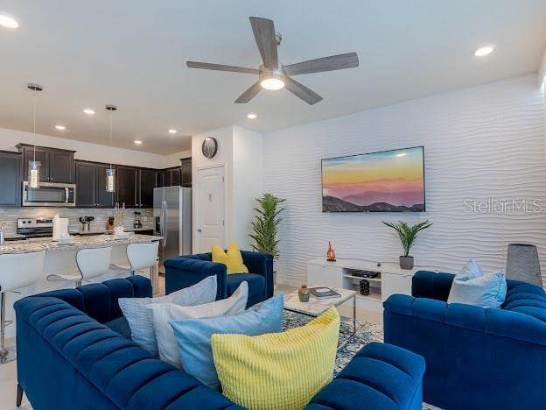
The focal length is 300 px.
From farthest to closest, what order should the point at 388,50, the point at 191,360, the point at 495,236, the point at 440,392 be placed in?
the point at 495,236
the point at 388,50
the point at 440,392
the point at 191,360

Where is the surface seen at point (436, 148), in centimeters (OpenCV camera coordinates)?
(207, -71, 378)

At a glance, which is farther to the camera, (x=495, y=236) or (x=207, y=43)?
(x=495, y=236)

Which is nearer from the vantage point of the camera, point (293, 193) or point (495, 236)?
point (495, 236)

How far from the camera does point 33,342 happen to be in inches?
60.4

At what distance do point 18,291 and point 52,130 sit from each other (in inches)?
128

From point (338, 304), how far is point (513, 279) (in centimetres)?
162

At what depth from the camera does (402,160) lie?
12.9ft

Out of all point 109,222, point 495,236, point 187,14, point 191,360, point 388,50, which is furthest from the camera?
point 109,222

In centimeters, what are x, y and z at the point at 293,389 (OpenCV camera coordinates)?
(6, 56, 90)

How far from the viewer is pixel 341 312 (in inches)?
146

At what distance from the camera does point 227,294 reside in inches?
123

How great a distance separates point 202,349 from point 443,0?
8.51 feet

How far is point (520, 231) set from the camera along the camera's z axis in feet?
10.6

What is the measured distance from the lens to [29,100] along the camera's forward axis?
3.73 m

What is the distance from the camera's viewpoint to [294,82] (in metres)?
2.51

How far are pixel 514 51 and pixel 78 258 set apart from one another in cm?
459

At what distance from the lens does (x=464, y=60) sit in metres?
2.87

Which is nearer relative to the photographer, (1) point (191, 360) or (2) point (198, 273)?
(1) point (191, 360)

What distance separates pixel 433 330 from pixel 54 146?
6591 mm

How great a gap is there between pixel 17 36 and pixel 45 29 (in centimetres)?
30

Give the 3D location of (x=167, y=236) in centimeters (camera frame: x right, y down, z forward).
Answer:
(-201, 61, 568)

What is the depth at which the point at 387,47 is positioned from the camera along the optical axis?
2646mm
